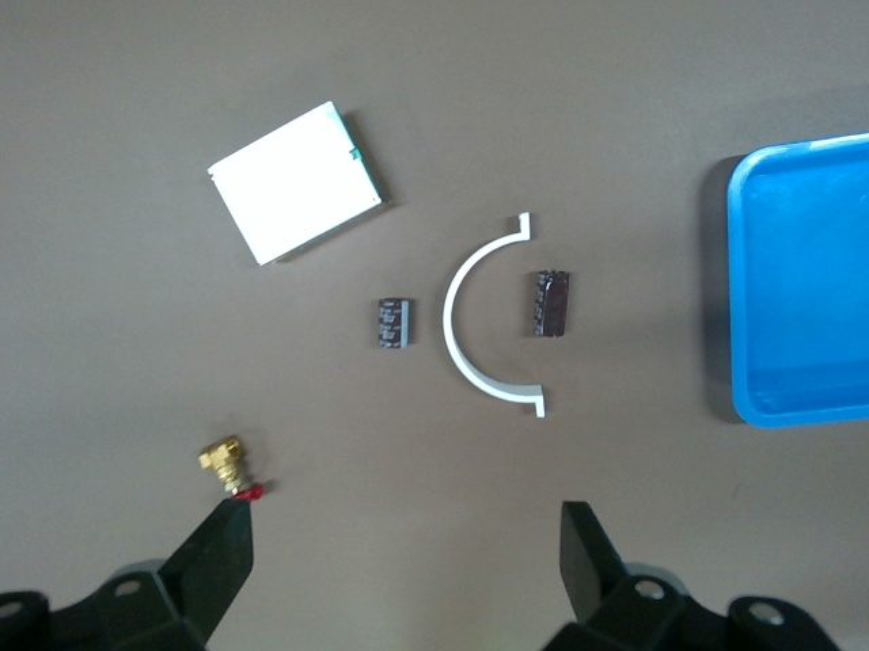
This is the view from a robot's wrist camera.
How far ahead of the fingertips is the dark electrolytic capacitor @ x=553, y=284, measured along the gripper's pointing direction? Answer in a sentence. The forward offset of the dark electrolytic capacitor @ x=553, y=284 from the gripper's fingertips along the approach axis is 33.9 cm.
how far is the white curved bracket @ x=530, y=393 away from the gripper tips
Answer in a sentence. From the fingertips, the distance to the white curved bracket @ x=530, y=393 comes to 37.4 cm.
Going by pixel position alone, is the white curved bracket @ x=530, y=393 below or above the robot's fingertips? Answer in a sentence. In the image, the white curved bracket @ x=530, y=393 is above the robot's fingertips.
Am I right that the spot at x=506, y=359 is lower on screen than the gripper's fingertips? No.
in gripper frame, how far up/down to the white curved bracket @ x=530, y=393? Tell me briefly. Go 3.2 cm down.
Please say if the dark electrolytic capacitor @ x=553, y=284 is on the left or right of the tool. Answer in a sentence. Compared with the jaws, the dark electrolytic capacitor @ x=553, y=284 is off to the right.
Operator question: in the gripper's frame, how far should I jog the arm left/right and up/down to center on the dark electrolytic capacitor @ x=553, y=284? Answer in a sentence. The gripper should go 11.7 cm to the right and 7.7 cm up.
